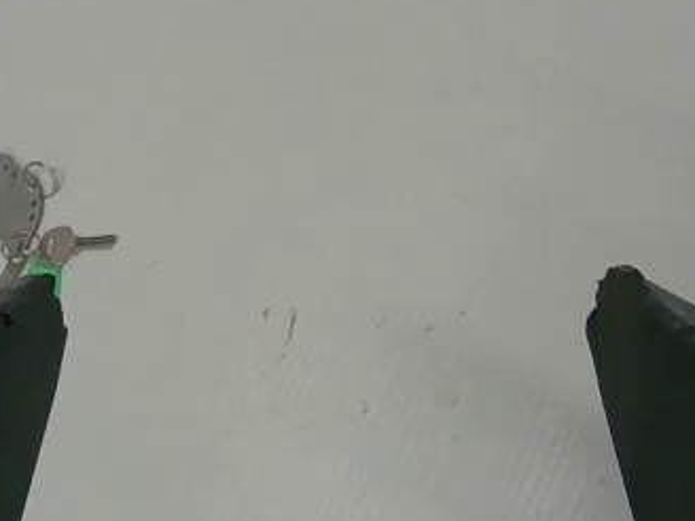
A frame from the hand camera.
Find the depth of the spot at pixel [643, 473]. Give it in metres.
about 0.131 metres
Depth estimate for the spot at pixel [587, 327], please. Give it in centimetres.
about 40.5 centimetres
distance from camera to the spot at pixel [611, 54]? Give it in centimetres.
about 42.1 centimetres
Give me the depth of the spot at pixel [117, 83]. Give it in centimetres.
about 54.1 centimetres
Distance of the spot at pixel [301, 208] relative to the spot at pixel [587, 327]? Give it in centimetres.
about 15.3 centimetres
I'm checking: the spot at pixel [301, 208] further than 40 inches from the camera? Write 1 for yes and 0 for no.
0
